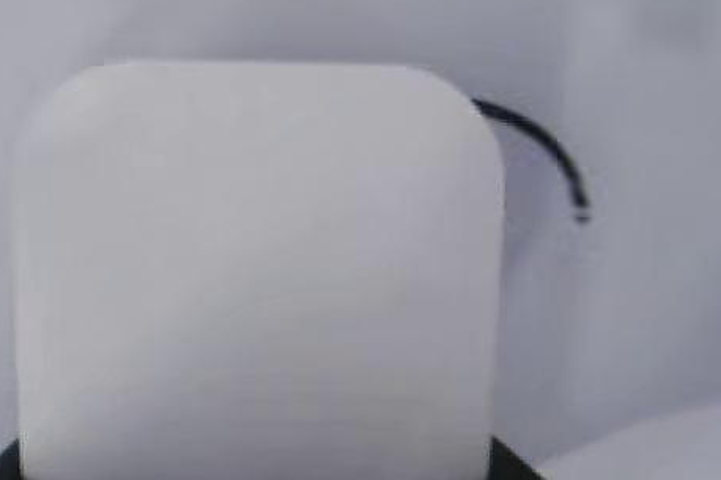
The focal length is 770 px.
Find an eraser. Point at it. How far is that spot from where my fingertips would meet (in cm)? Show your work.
Where the fingertips would meet: at (251, 476), depth ≈ 12.1 cm
Eraser: at (257, 312), depth ≈ 9.1 cm
Forward = object depth - fingertip depth = 9.1 - 12.1 = -3.0 cm
Right of the fingertips ≈ 0.1 cm
Down from the fingertips ≈ -2.6 cm
Straight-line distance = √(forward² + right² + down²) = √((-3.0)² + 0.1² + (-2.6)²) = 4.0 cm
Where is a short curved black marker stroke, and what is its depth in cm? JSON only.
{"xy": [553, 147], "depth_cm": 12.9}
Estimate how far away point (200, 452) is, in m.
0.094
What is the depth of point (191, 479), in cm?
9.4
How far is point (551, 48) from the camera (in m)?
0.125
